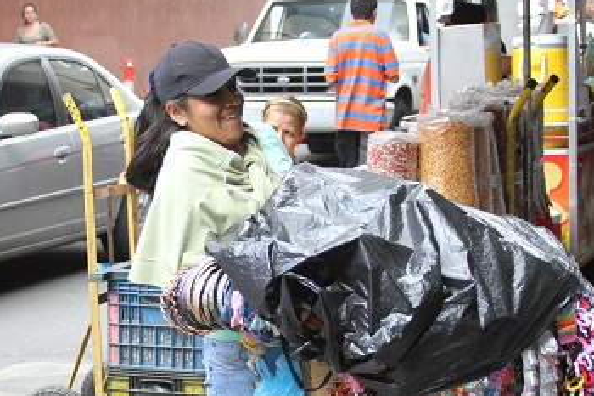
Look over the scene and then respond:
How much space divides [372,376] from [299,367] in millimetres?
726

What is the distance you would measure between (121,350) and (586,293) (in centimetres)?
474

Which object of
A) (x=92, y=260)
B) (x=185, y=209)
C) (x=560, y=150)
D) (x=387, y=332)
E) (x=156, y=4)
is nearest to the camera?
(x=387, y=332)

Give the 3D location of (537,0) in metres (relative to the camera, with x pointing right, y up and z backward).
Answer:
(2.75, 2.25, -27.71)

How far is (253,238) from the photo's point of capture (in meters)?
5.84

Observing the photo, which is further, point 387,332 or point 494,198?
point 494,198

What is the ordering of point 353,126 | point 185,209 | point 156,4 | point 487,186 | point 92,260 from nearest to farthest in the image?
point 185,209 < point 487,186 < point 92,260 < point 353,126 < point 156,4

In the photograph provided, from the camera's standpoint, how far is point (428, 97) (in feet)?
54.7

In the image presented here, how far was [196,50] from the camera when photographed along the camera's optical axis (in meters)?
6.97

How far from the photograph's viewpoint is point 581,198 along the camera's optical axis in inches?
574

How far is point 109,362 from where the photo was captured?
10.5m

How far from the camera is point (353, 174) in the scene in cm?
609

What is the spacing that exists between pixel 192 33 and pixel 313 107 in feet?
47.7

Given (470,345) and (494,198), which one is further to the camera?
(494,198)

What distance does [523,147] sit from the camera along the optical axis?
1025 centimetres

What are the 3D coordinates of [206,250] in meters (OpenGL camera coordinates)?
(-0.23, -0.13, -6.09)

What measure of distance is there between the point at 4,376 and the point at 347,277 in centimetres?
809

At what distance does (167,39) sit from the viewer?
40873 mm

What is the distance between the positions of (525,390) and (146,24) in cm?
3481

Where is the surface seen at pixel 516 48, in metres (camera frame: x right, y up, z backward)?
(1.35, 0.92, -14.91)

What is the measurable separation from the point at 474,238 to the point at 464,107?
398 centimetres

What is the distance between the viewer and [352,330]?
5479 millimetres

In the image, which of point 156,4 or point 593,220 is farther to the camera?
point 156,4
